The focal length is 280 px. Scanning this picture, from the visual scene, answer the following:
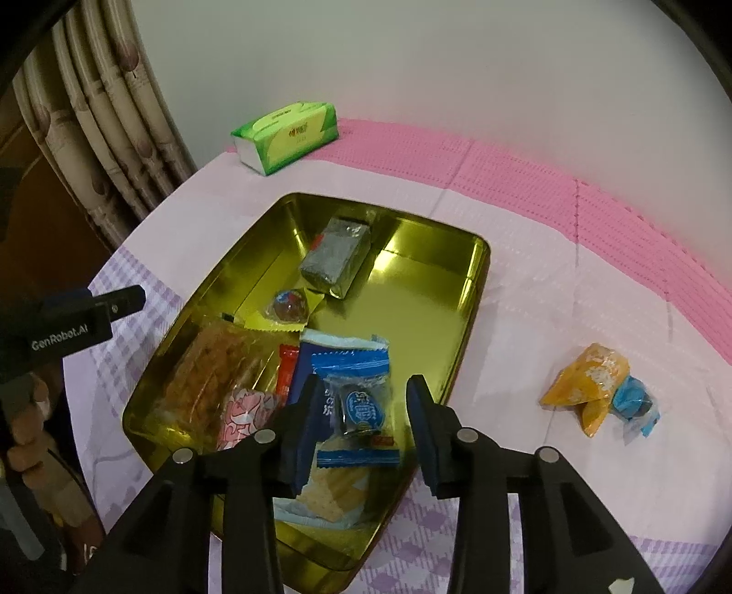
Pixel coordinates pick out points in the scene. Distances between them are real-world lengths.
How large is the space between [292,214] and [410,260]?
0.410ft

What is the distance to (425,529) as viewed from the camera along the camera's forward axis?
0.538 ft

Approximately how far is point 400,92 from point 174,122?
63.5 centimetres

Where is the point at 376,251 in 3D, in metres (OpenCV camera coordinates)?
(0.012, -0.057, 0.263)

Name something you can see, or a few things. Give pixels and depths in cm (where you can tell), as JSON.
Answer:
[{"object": "blue candy", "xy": [633, 402]}, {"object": "small blue cookie packet", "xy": [361, 406]}, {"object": "orange packet", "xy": [583, 379], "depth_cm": 17.7}, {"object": "dark grey packet", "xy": [336, 255]}, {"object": "round candy", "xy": [286, 303], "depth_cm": 22.2}, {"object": "gold metal tin", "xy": [462, 292], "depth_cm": 24.3}]

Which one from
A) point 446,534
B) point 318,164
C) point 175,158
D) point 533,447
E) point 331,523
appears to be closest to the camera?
point 331,523

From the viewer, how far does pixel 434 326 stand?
0.231 m

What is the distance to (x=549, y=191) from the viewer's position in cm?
32.2

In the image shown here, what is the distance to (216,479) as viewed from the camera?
6.0 cm

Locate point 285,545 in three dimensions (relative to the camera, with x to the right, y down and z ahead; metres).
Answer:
(-0.057, 0.172, 0.148)

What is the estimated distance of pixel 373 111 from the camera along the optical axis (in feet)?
1.256

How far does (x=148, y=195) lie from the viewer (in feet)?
2.524

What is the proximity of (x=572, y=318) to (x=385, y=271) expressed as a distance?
0.204 m

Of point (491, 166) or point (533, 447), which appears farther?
point (491, 166)

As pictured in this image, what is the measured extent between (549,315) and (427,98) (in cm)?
34.7

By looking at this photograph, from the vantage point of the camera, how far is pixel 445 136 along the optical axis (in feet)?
1.199

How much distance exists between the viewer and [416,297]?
0.242 meters

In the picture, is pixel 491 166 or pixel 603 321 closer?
pixel 603 321
